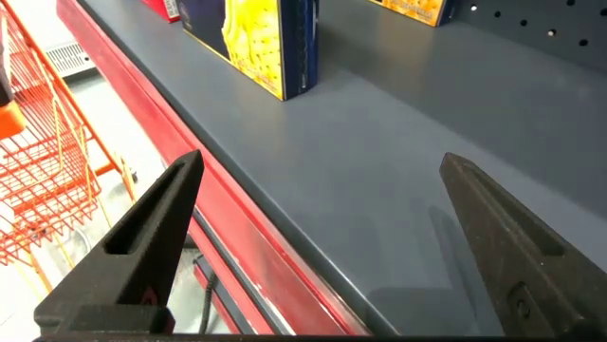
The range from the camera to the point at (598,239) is 18.3 cm.
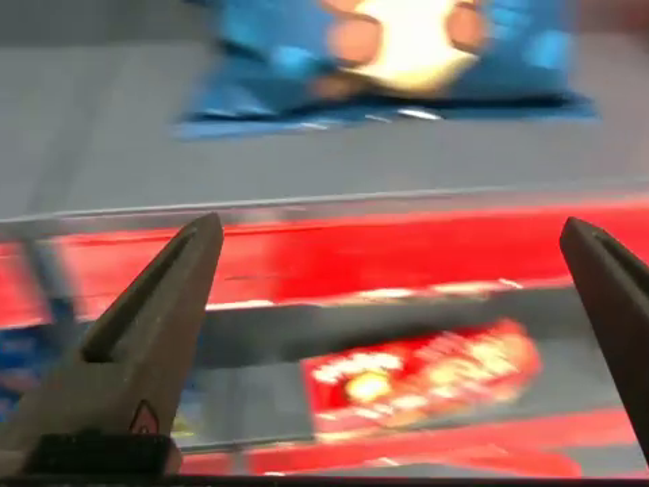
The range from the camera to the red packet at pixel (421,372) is 46.5 cm.
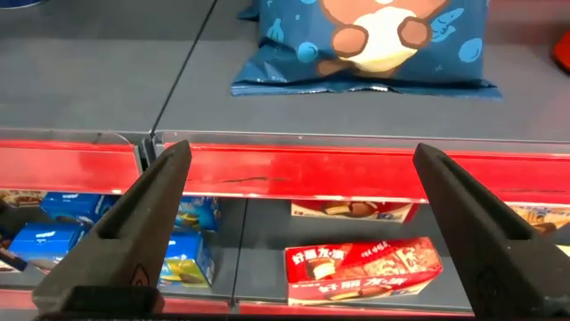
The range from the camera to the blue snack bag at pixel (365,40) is 19.7 cm.
